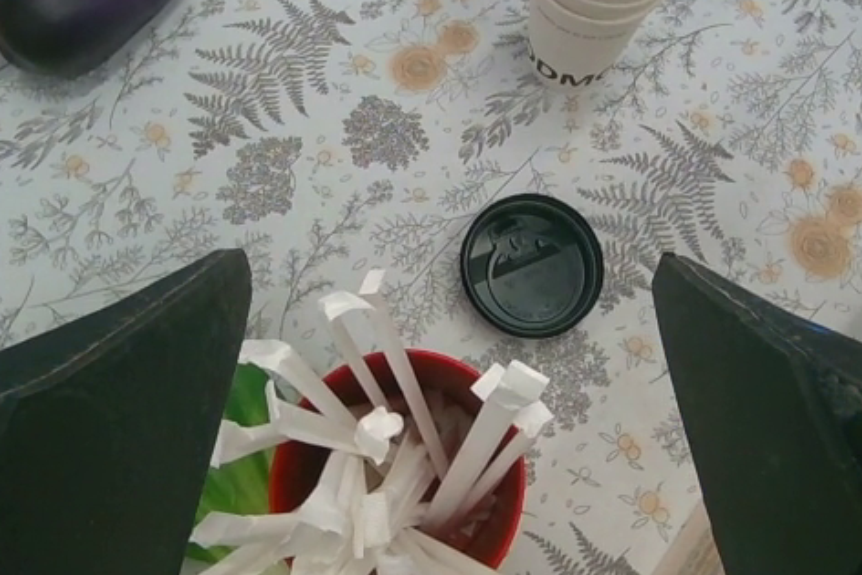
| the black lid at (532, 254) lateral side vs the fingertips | right |
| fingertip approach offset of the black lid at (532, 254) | 18.2 cm |
